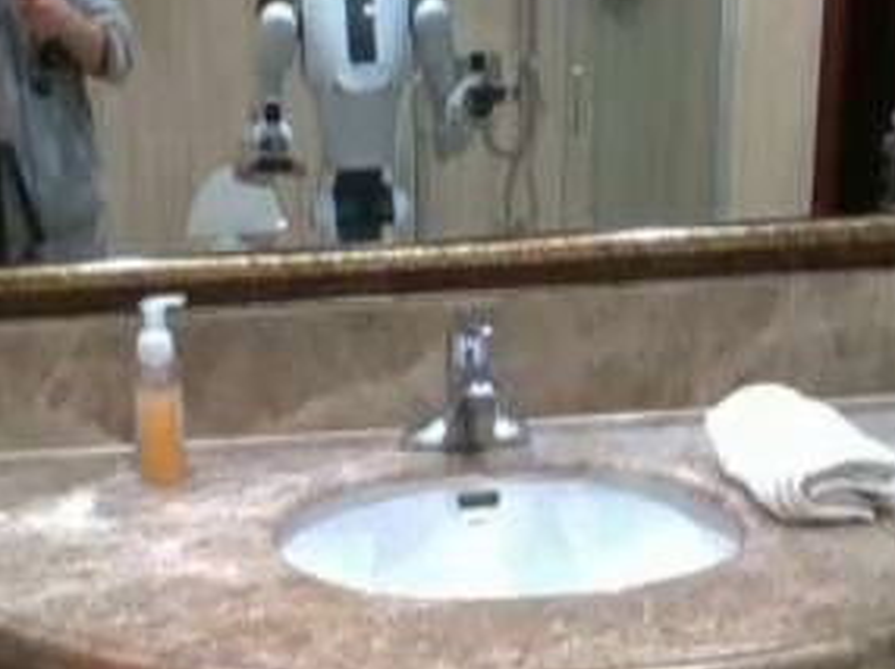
**Hey, how wide's the towel at (799, 456)? Reply in plain English.**
The true width of the towel at (799, 456) is 88 millimetres.

**From the camera, how far is the chrome faucet at (472, 384)? Reply in plain English.**
The depth of the chrome faucet at (472, 384) is 934 millimetres.

**what is distance of the towel at (799, 456) to the camera
Reply in plain English.**
The towel at (799, 456) sits 782 millimetres from the camera.

